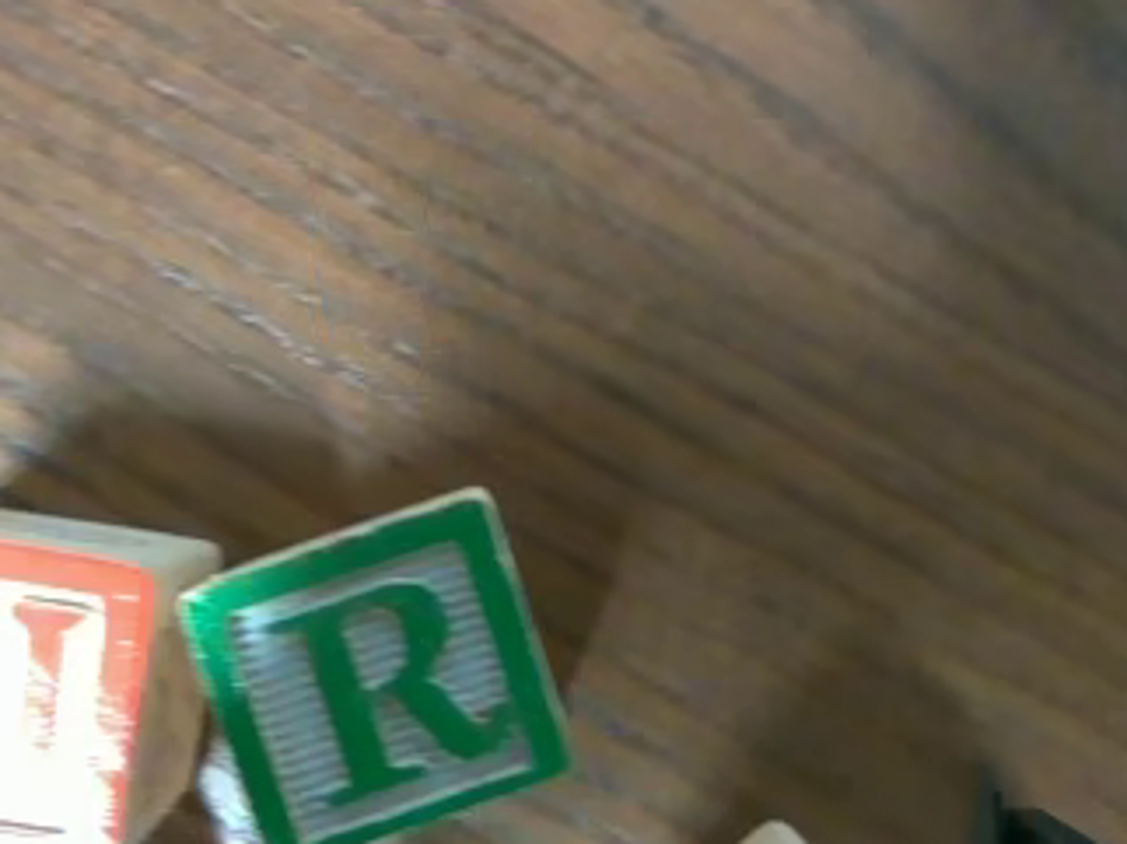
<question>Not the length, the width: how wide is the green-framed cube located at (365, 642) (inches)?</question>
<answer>~1.2 in.</answer>
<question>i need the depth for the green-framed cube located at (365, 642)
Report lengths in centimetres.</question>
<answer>~10.6 cm.</answer>
